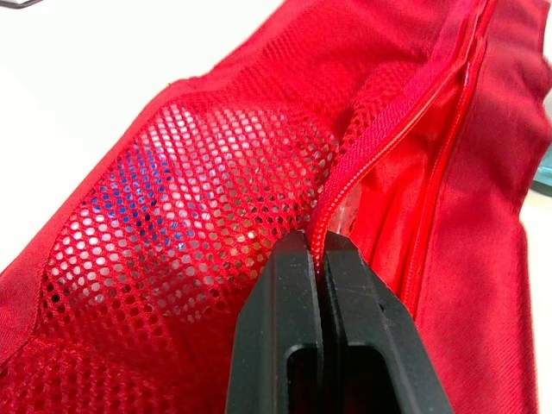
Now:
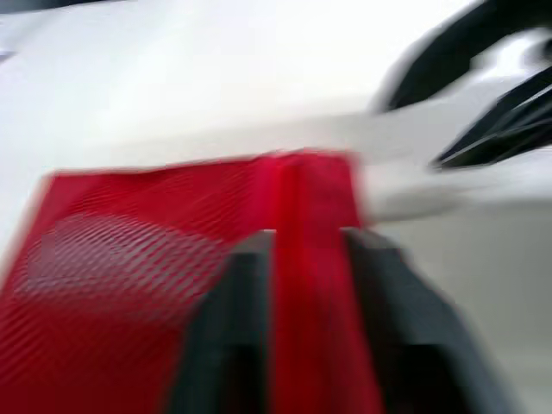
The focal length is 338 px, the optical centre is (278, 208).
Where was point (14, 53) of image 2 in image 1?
out of view
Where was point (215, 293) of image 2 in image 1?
on the gripper
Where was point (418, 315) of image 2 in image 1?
on the gripper
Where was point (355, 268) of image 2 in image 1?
on the gripper
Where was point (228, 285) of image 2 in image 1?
on the gripper
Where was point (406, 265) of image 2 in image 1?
on the gripper
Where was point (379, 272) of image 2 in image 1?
on the gripper
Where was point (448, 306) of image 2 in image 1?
on the gripper
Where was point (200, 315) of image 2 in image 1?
on the gripper
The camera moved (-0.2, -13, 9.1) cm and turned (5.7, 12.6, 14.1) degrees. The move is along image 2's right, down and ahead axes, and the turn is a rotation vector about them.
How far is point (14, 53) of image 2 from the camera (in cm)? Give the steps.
Same point in image 1: out of view, so can't triangulate
Estimated depth ≈ 42.9 cm
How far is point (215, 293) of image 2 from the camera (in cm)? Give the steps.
Same point in image 1: it moves with the camera, so can't triangulate
Estimated depth ≈ 6.9 cm
